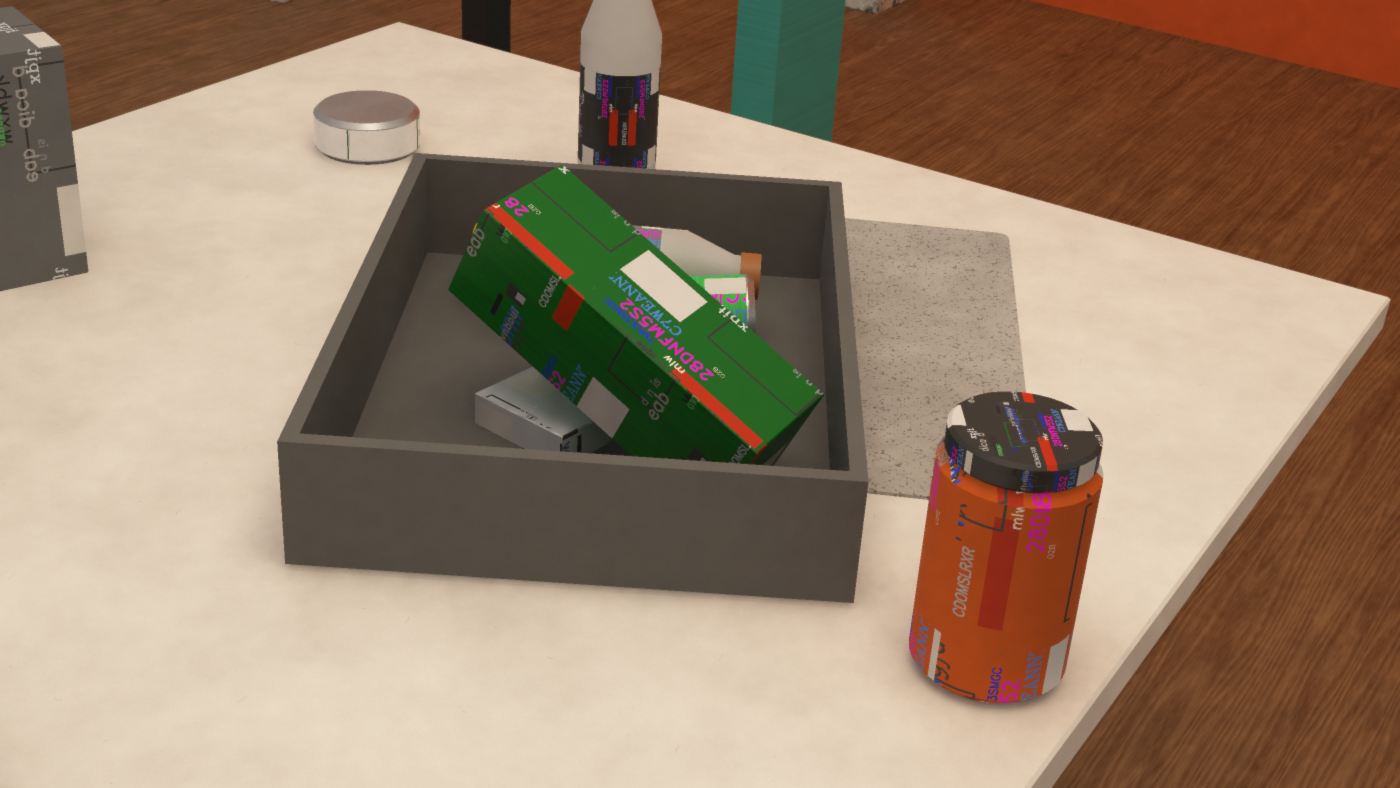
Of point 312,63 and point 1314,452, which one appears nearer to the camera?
point 312,63

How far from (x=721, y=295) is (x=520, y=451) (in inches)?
8.06

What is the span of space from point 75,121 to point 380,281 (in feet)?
7.984

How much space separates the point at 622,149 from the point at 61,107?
39.6 cm

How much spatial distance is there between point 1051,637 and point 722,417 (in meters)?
0.210

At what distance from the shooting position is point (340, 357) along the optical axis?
39.44 inches

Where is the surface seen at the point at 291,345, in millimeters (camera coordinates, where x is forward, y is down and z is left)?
(1158, -31, 265)

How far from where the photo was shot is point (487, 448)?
91.0cm

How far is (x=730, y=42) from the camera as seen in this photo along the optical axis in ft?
12.921

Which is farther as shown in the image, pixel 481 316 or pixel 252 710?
pixel 481 316

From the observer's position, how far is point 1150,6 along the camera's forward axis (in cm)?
419.2

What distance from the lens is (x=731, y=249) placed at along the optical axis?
127.2cm

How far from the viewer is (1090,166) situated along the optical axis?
3.406 m

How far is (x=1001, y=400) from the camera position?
861 millimetres

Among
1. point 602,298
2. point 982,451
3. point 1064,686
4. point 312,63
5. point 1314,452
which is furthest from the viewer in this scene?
point 1314,452

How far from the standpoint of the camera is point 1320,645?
2092mm

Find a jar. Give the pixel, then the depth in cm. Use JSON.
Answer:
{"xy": [1006, 545], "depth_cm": 82.6}

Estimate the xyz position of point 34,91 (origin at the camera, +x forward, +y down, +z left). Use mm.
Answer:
(1156, -196, 430)
